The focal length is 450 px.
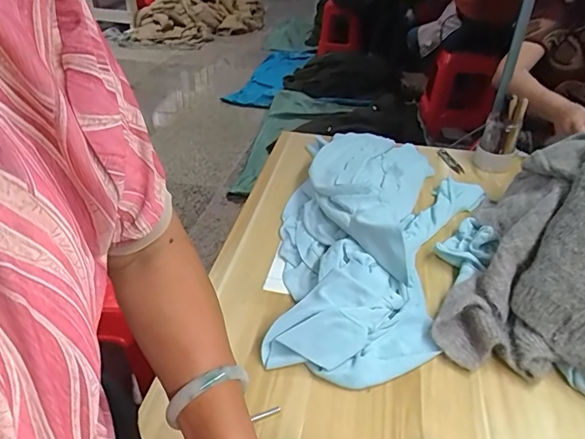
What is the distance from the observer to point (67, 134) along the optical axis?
234 mm

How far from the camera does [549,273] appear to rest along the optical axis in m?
0.62

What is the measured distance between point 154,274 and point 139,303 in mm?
27

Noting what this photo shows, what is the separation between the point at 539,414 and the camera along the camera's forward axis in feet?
1.82

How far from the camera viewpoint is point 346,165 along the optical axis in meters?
0.92

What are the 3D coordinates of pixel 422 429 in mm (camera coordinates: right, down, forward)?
(155, 249, 539)

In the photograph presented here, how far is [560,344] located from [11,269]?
0.63 m

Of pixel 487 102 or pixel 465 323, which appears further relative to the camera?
pixel 487 102

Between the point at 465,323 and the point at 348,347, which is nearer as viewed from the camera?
the point at 348,347

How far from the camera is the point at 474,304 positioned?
65.3cm

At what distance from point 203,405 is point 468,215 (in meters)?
0.69

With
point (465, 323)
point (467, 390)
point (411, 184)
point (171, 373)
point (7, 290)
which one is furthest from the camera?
point (411, 184)

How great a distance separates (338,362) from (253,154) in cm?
195.4

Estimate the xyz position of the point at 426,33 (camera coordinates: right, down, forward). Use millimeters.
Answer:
(682, -951, 2316)

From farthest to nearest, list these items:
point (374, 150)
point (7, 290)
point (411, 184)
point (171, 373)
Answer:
point (374, 150) > point (411, 184) > point (171, 373) > point (7, 290)

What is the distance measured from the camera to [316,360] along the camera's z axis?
591 mm

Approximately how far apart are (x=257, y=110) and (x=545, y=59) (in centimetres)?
194.1

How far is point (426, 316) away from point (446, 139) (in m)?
2.11

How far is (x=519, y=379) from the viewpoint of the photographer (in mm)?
590

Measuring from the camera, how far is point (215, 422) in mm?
340

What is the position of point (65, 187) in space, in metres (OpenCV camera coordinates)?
(-0.129, -0.018, 0.259)

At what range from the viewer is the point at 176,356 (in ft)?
1.18

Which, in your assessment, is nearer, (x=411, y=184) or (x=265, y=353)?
(x=265, y=353)
